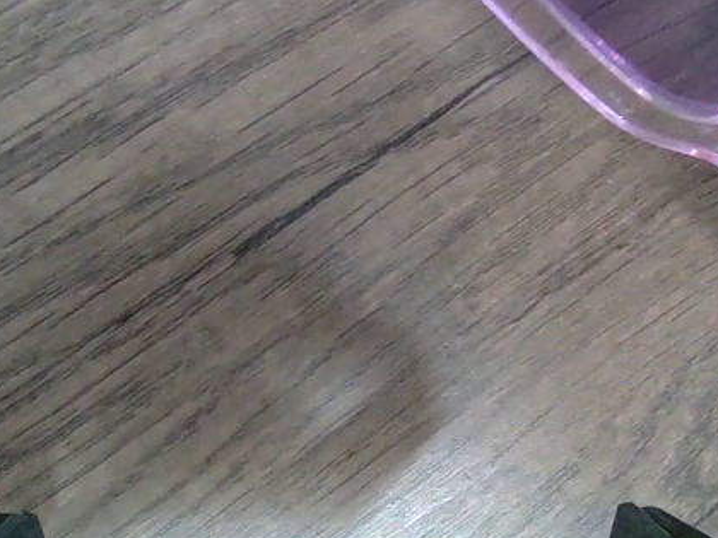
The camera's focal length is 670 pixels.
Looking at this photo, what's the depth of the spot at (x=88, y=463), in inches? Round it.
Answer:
Close to 4 in.
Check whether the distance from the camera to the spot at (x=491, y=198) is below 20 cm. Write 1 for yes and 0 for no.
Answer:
1
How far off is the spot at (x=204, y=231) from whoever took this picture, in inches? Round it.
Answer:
Maybe 4 in.
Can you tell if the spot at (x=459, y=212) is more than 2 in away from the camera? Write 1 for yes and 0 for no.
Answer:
1
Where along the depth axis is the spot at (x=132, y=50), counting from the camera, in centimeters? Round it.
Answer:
Around 10 cm.
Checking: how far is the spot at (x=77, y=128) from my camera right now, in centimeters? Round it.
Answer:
10 cm, roughly.
